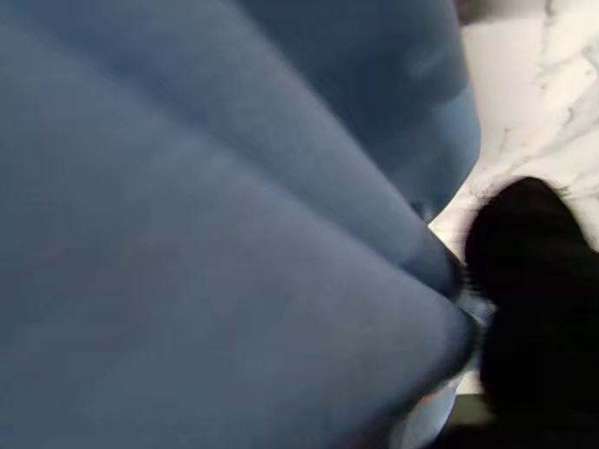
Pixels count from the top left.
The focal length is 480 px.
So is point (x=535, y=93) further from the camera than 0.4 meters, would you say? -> No.
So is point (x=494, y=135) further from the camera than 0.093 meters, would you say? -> Yes.
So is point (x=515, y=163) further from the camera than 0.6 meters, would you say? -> No.
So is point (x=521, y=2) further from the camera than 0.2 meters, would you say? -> No.
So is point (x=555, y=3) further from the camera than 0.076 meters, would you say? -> Yes.
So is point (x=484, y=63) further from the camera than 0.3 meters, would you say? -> No.
